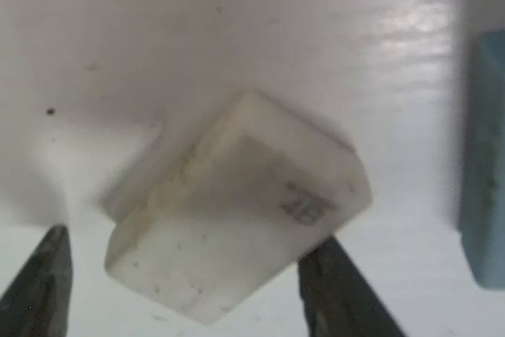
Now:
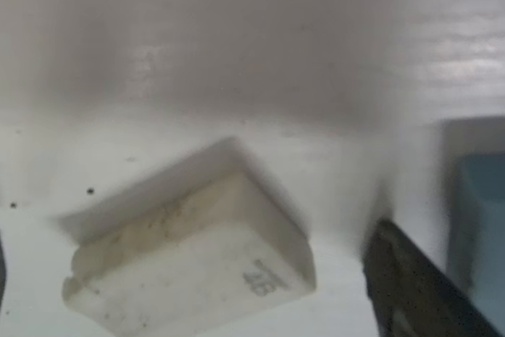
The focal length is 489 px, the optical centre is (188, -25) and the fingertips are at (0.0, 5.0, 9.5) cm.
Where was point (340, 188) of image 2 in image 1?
[344, 86]
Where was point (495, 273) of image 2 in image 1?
out of view
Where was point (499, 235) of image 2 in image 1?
out of view
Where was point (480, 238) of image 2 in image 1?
out of view
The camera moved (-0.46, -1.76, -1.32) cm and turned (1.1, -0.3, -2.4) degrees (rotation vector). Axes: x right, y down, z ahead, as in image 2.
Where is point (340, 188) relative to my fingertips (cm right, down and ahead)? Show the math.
Match in image 1: (344, 86)
Lens distortion: small, but non-square pixels can throw off triangulation
Depth by eye ≈ 8.9 cm
Right of the camera ≈ 2.8 cm
Down from the camera ≈ 3.6 cm
Offset = (right, down, depth) − fingertips = (2.8, 3.6, 8.9) − (0.0, 5.0, 9.5) = (2.8, -1.4, -0.6) cm
If I closed now, would that point be between the fingertips? maybe
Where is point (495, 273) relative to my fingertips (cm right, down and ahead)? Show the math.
Match in image 1: out of view, so can't triangulate
Depth by eye ≈ 8.2 cm
Right of the camera ≈ 5.2 cm
Down from the camera ≈ 4.7 cm
Offset = (right, down, depth) − fingertips = (5.2, 4.7, 8.2) − (0.0, 5.0, 9.5) = (5.2, -0.3, -1.3) cm
If I closed now, would that point be between the fingertips? no
